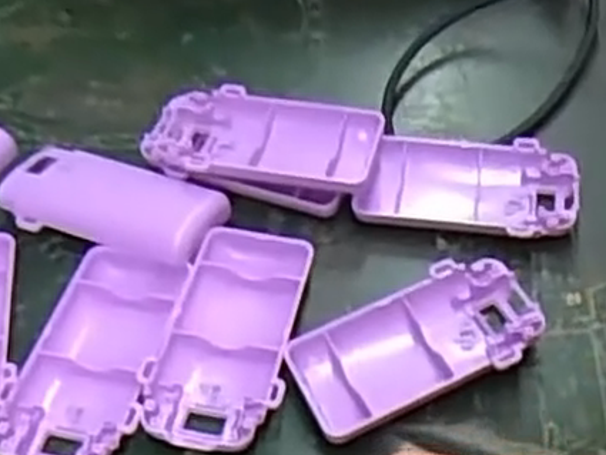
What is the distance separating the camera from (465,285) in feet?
1.303

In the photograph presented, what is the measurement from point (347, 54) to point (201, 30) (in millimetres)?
77

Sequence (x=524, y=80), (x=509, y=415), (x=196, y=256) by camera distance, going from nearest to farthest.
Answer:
1. (x=509, y=415)
2. (x=196, y=256)
3. (x=524, y=80)

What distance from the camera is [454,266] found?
396 mm

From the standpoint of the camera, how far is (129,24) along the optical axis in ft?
1.775

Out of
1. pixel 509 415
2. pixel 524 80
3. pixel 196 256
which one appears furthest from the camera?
pixel 524 80

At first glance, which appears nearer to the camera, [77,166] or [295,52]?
[77,166]

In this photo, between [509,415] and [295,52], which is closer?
[509,415]

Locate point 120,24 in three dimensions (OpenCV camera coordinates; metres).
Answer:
(-0.096, -0.108, 0.542)

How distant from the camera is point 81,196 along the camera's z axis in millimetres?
432

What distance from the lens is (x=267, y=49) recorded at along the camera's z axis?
0.521 metres

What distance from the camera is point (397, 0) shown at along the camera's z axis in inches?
21.43

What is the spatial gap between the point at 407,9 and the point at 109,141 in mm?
176

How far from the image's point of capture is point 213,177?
438mm

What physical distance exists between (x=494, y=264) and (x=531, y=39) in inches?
6.59

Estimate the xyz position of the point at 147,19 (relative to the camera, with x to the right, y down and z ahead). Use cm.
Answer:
(-8.3, -11.2, 54.3)

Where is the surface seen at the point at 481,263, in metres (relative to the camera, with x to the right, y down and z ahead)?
(0.071, 0.014, 0.396)

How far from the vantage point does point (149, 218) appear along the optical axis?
425mm

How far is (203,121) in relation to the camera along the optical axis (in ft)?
1.509

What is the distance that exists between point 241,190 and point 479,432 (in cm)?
14.9

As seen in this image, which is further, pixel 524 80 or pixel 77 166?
pixel 524 80

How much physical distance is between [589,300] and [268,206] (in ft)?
0.467

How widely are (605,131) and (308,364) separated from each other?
18.1 centimetres
